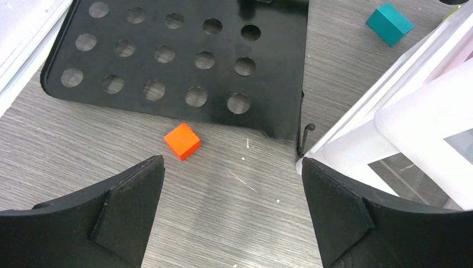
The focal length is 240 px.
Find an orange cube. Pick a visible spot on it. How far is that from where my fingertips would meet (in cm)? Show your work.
Where the fingertips would meet: pixel (232, 164), depth ≈ 14.9 cm
Orange cube: pixel (183, 140), depth ≈ 22.6 cm
Ahead = object depth − fingertip depth = 22.6 − 14.9 = 7.7 cm
Right of the fingertips ≈ -4.7 cm
Down from the fingertips ≈ -1.3 cm
Total distance = √(ahead² + right² + down²) = √(7.7² + (-4.7)² + (-1.3)²) = 9.1 cm
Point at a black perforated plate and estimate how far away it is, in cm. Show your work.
Pixel: (188, 60)
Edge pixels: (52, 49), (303, 70)
Size in pixels = √((303 − 52)² + (70 − 49)²) = 252 px
True size ≈ 28.4 cm
Depth = focal length × true size / size in pixels = 240 × 28.4 / 252 = 27.0 cm
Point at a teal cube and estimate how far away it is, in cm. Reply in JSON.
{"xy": [388, 22], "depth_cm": 31.1}
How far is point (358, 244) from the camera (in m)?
0.081
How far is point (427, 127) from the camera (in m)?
0.113
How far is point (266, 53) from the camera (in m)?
0.291
